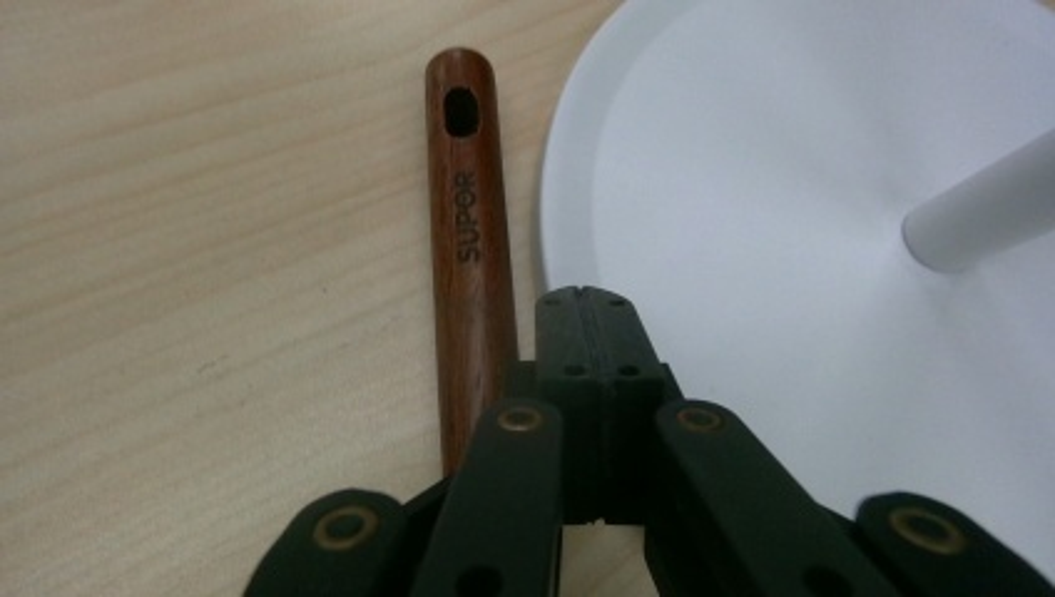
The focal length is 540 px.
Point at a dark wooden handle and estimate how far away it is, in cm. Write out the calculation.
Pixel: (471, 237)
Edge pixels: (435, 260), (509, 257)
Span in pixels = sqrt((509 - 435)^2 + (260 - 257)^2) = 74 px
Actual span ≈ 1.7 cm
Depth = focal length * actual span / span in pixels = 540 * 1.7 / 74 = 12.4 cm
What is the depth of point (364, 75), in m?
0.147
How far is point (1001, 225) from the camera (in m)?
0.119
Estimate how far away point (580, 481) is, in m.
0.079
